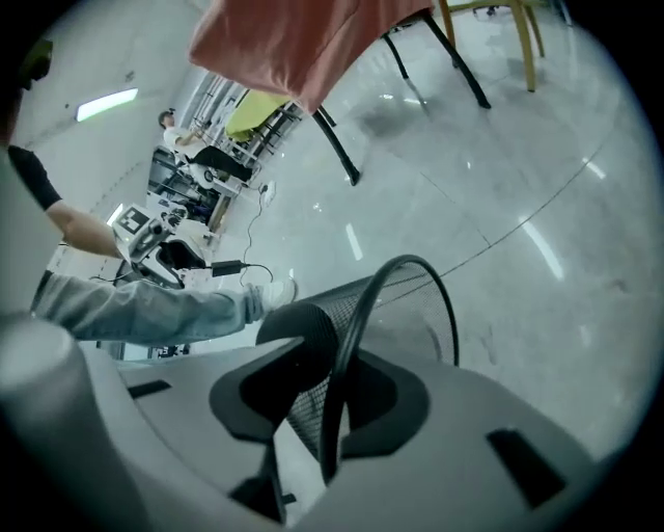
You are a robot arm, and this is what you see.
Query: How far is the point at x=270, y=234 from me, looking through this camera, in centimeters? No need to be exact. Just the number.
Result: 85
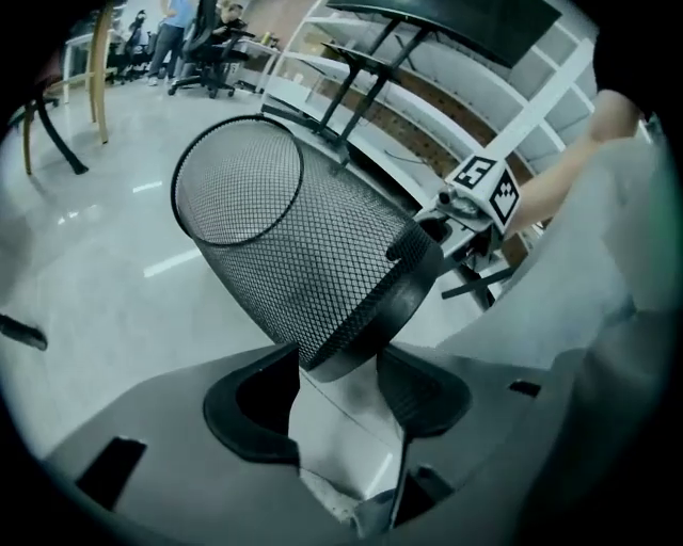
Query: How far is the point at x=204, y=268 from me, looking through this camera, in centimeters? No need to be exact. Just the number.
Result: 24
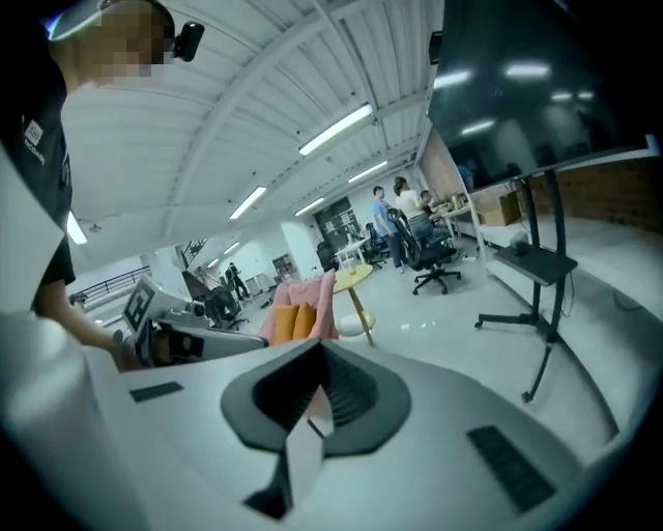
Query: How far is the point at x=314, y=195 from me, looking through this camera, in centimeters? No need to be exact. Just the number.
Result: 429
